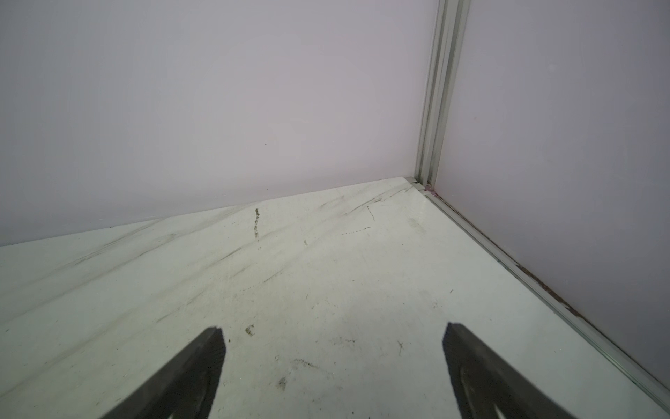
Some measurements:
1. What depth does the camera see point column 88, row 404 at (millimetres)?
179 mm
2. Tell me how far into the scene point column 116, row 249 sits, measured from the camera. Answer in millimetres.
318 mm
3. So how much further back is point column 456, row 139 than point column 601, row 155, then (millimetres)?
172 mm
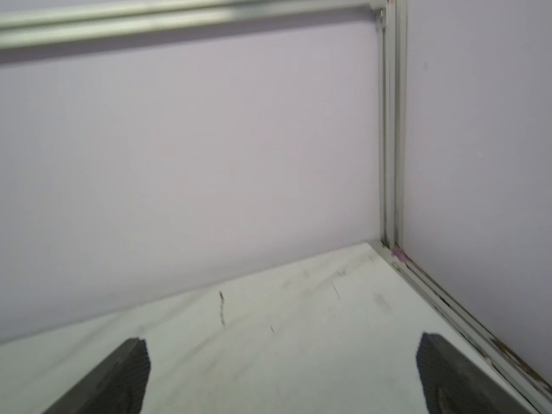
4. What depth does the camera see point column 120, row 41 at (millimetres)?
365 mm
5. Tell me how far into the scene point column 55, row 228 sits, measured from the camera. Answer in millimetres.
440 mm
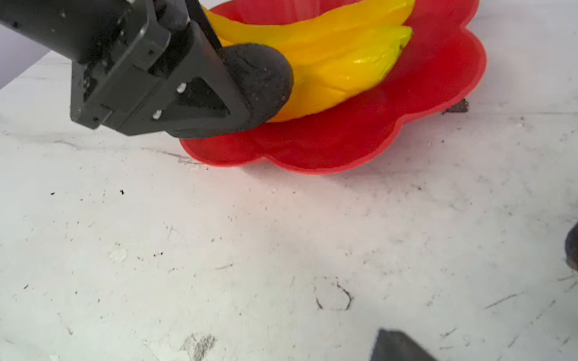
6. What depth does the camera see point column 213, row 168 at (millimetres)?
343 mm
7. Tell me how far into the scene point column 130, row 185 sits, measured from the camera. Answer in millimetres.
350 mm
